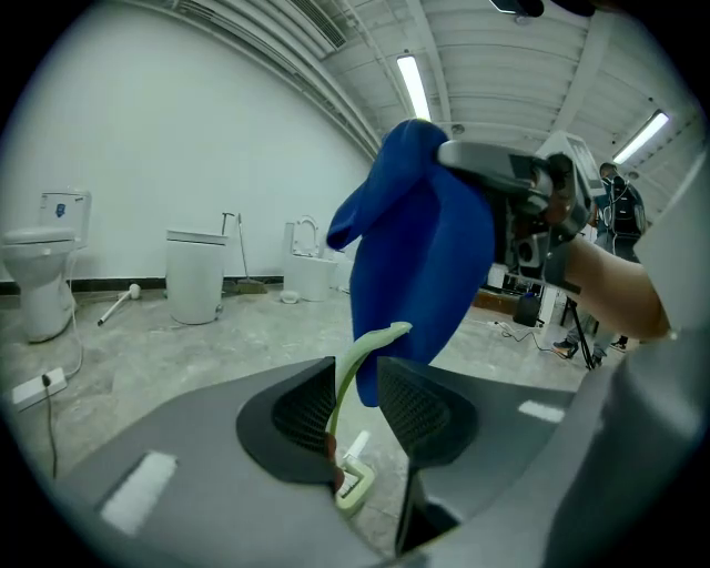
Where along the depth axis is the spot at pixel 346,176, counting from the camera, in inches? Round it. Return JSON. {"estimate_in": 93}
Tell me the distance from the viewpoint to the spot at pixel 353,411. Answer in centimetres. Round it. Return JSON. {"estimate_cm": 43}
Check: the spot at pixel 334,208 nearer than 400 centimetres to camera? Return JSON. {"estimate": true}
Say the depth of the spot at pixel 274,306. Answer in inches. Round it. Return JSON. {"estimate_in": 45}
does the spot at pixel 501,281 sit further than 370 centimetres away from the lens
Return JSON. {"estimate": false}
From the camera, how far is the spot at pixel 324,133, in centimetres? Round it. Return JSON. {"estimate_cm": 176}
